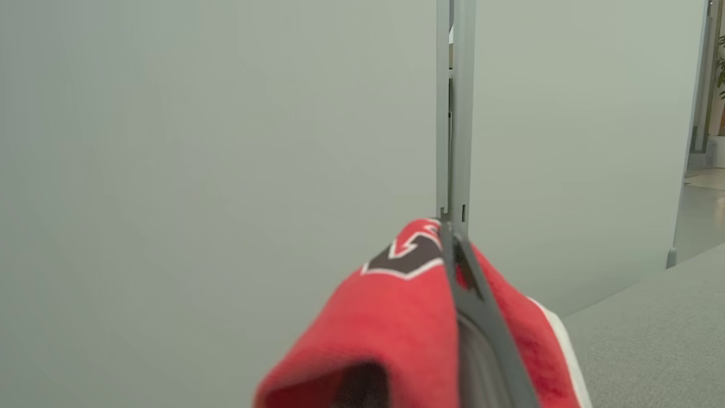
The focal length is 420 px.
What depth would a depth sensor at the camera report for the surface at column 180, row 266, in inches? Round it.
24
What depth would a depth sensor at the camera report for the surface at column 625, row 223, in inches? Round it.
47
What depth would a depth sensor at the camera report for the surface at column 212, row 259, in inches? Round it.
25
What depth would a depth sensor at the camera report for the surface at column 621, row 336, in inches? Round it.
22
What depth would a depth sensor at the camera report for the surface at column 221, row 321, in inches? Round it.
26
